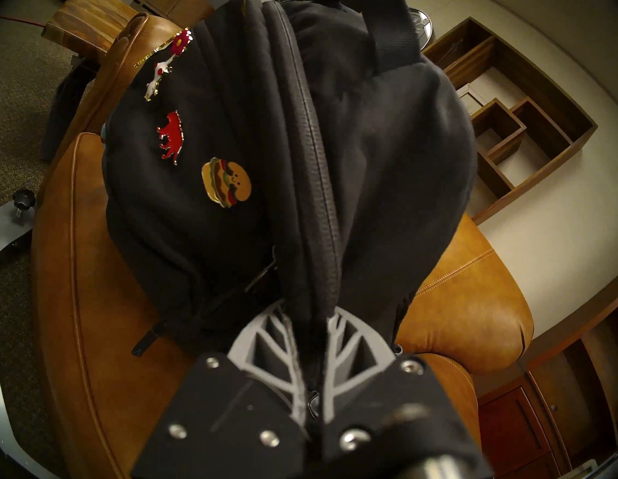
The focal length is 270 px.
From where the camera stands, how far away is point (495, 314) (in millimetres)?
624

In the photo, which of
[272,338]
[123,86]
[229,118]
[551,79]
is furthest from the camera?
[551,79]

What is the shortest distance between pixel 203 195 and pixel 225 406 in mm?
96

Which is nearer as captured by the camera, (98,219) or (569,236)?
(98,219)

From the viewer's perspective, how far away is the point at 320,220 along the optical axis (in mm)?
94

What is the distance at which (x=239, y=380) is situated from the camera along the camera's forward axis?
69 millimetres

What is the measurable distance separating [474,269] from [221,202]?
2.372 ft

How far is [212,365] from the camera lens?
0.073 m

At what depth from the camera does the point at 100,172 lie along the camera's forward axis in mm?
333

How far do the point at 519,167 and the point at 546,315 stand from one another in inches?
35.86

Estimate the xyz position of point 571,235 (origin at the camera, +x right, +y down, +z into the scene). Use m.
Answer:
(1.540, -0.020, 1.289)

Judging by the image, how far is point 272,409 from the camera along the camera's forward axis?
60 mm

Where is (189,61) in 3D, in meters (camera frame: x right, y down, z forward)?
(-0.063, -0.092, 0.125)

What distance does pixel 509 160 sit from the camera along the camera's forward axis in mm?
1509

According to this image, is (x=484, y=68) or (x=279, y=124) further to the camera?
(x=484, y=68)

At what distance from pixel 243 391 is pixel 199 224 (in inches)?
3.34

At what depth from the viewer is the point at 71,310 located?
0.780ft

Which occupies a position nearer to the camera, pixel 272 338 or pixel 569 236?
pixel 272 338

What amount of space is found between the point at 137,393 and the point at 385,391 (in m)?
0.265

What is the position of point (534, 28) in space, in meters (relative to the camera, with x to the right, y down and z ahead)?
(1.699, -1.593, 1.447)

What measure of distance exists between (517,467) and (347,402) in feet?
5.592

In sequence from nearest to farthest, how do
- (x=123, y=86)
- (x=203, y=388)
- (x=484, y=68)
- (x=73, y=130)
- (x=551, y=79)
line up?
(x=203, y=388), (x=123, y=86), (x=73, y=130), (x=551, y=79), (x=484, y=68)

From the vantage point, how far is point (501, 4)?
61.90 inches
